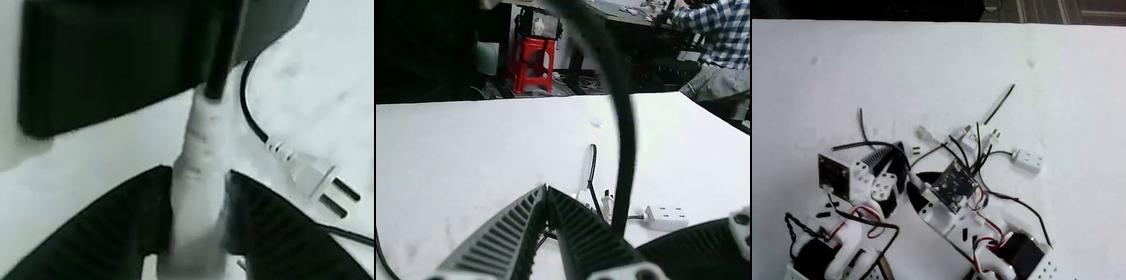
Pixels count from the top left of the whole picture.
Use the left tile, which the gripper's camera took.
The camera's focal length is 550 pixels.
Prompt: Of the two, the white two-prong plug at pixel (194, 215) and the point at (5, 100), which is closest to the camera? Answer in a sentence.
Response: The point at (5, 100) is nearer the lens.

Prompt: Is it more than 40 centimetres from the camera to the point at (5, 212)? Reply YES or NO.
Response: NO

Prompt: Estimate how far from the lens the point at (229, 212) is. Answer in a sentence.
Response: It's about 12.5 centimetres away.

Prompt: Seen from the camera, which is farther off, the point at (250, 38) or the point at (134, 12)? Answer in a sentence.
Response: The point at (250, 38) sits farther back.

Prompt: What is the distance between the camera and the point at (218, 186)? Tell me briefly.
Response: Close to 12.1 centimetres.

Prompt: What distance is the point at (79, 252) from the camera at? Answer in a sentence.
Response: The point at (79, 252) sits about 10.2 centimetres away.

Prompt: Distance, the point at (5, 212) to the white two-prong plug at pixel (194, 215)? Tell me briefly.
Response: 17.1 centimetres or so.

